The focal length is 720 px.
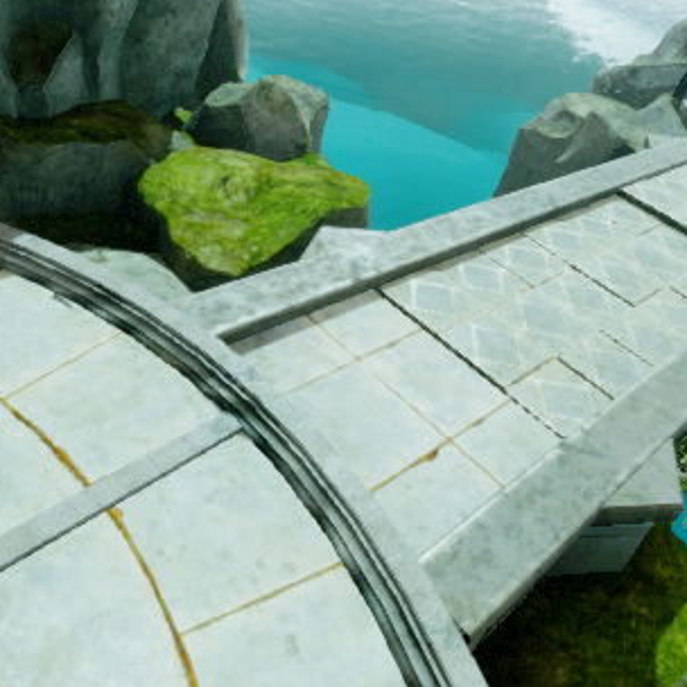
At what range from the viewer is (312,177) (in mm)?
10389

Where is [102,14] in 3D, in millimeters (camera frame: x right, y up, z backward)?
(-3100, 4304, -9286)

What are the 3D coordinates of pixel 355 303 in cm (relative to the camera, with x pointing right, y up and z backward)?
(17, 49, -830)

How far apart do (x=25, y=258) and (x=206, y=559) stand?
12.5ft

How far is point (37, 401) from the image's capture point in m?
6.27

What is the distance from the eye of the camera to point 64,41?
9.27 metres

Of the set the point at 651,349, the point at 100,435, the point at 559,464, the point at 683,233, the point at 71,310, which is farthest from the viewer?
the point at 683,233

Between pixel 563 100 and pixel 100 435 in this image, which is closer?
pixel 100 435

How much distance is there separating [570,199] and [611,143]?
5590mm

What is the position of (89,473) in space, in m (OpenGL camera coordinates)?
(-1.92, -0.96, -5.84)

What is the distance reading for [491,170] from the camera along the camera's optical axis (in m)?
28.7

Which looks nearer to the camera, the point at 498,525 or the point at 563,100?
the point at 498,525

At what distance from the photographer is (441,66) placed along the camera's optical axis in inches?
2478

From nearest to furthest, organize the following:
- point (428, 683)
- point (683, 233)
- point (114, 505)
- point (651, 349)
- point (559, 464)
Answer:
point (428, 683), point (114, 505), point (559, 464), point (651, 349), point (683, 233)

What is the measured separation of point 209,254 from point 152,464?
12.6 feet

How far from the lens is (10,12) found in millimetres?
8686

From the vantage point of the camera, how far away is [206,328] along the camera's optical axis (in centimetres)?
713

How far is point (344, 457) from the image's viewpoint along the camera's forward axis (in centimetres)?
654

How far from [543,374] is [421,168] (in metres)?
21.6

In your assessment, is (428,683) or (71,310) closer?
(428,683)

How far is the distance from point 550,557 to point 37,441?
13.6 ft

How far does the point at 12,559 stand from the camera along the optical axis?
5176 mm

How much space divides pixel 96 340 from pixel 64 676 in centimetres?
308
